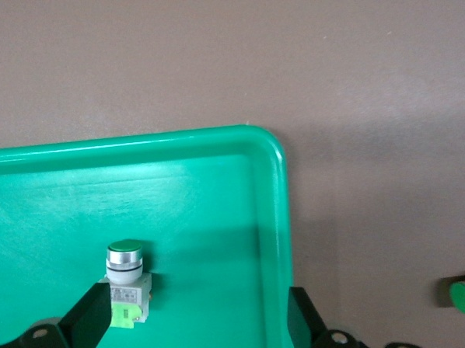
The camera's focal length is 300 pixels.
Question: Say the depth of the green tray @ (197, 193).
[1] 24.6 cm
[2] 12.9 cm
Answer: 1

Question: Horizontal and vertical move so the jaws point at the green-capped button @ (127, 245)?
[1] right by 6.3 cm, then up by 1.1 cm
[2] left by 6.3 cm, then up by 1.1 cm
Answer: 2

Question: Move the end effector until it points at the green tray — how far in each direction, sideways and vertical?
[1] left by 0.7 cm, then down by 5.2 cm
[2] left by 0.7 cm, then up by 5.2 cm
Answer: 2

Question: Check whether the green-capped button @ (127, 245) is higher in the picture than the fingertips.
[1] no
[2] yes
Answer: 2

